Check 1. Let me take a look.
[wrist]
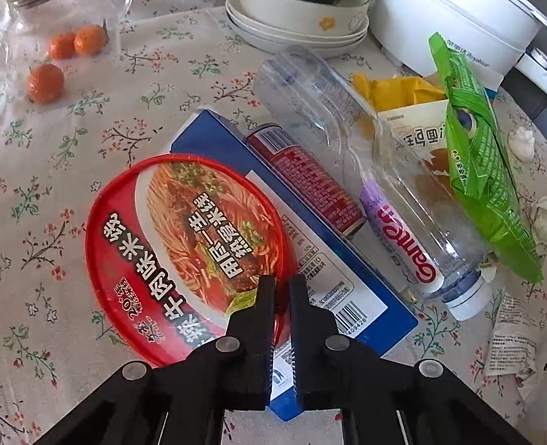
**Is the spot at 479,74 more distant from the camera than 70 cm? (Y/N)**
N

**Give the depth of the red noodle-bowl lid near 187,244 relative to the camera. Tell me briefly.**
Roughly 13.5 cm.

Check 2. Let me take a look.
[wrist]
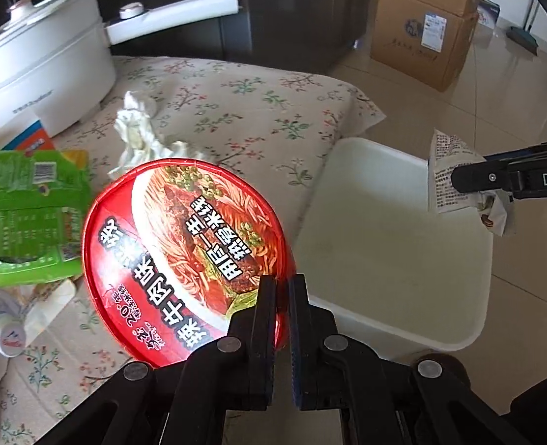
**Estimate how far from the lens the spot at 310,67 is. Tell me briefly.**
Somewhere near 75.1 cm.

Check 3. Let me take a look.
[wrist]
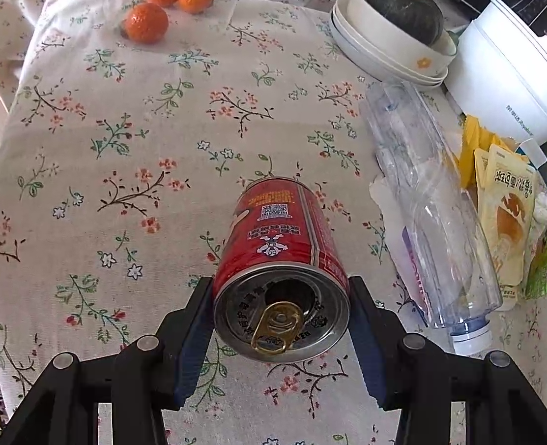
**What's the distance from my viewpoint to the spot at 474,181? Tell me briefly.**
It's roughly 23.3 cm from the lens.

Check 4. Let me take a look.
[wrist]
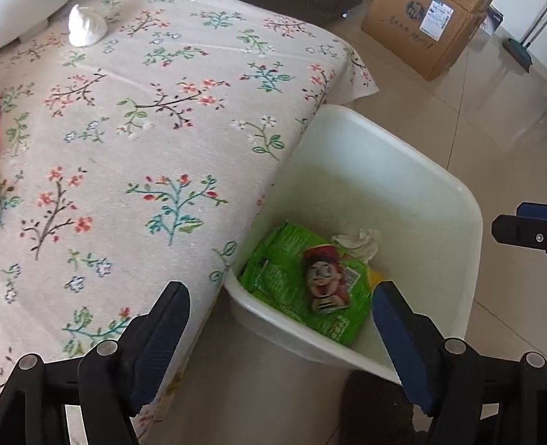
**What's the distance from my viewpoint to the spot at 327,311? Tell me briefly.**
Around 36.8 cm.

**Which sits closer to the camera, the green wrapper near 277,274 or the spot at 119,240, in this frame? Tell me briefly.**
The spot at 119,240, I think.

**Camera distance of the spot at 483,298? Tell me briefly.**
Looks like 54.9 cm.

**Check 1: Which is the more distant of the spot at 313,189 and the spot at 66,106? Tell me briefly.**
The spot at 66,106 lies farther out.

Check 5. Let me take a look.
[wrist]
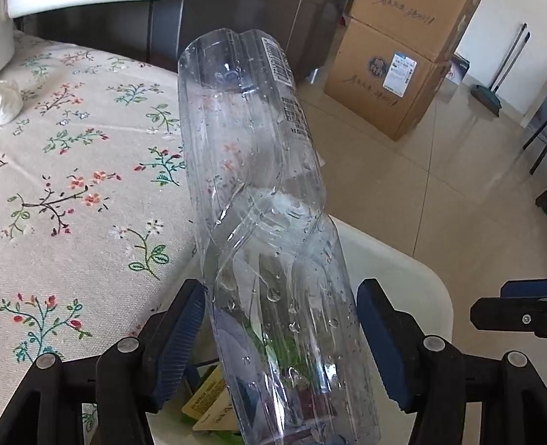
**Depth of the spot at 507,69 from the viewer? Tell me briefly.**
I'd say 159.4 cm.

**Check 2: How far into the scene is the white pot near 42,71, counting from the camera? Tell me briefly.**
Its depth is about 24.5 cm.

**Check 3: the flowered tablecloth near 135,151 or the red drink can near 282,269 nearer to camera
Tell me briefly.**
That's the red drink can.

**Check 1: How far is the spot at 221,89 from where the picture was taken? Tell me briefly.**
Maybe 25.7 cm.

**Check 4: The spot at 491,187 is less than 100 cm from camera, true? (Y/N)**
Y

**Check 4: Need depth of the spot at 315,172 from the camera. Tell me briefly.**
Roughly 35.6 cm.

